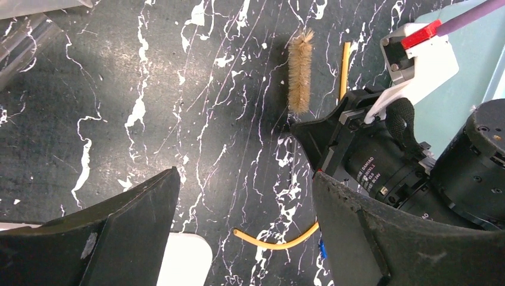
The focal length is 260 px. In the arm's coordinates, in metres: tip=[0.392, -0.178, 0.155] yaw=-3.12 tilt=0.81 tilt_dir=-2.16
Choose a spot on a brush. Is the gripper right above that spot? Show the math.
Brush: pixel (300, 46)
Spot straight below the gripper: (176, 135)
Gap right in the picture ≈ 0.132 m
Gap up in the picture ≈ 0.091 m
Picture right, in the arm's axes = (cos(yaw), sin(yaw)) = (cos(-3.12), sin(-3.12)) = (-1.000, -0.022)
Picture up, in the arm's axes = (-sin(yaw), cos(yaw)) = (0.022, -1.000)
Move = gap right · picture right + gap up · picture up = 0.132 · (-1.000, -0.022) + 0.091 · (0.022, -1.000) = (-0.130, -0.094) m
Target = tip + move = (0.392, -0.178) + (-0.130, -0.094) = (0.262, -0.272) m
Length of the move = √((-0.130)² + (-0.094)²) = 0.160 m
Lined up (within 0.02 m)? 0.160 ≥ 0.02, so no
